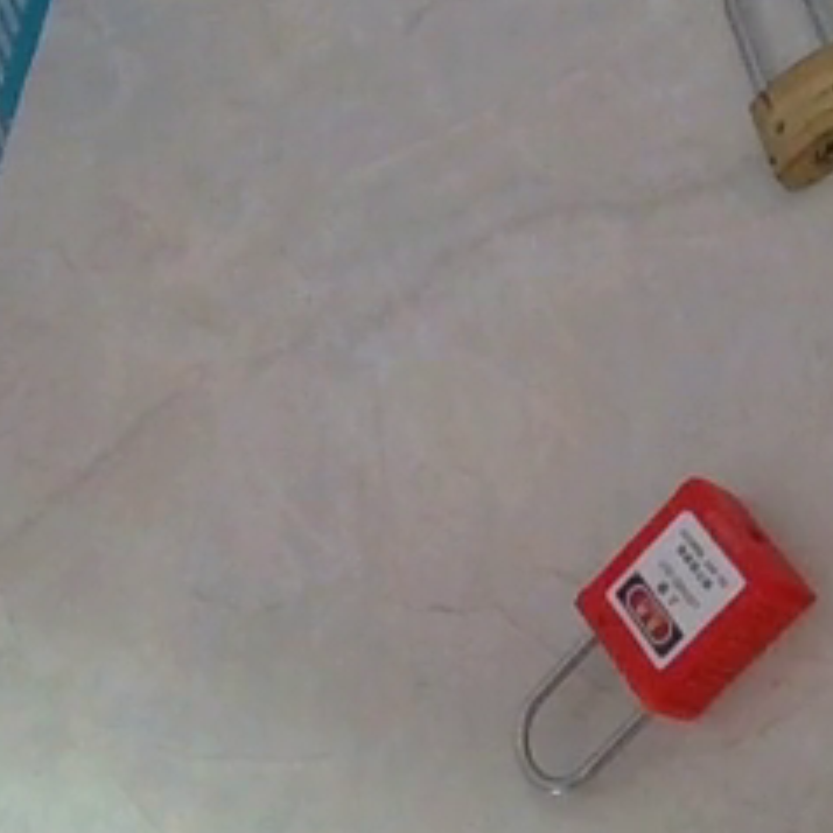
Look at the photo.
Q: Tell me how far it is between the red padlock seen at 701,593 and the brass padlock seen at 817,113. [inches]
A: 4.9 in
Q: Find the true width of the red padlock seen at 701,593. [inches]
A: 1.6 in
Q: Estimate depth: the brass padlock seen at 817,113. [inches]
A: 13.4 in
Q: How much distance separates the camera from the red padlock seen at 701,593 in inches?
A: 12.7 in
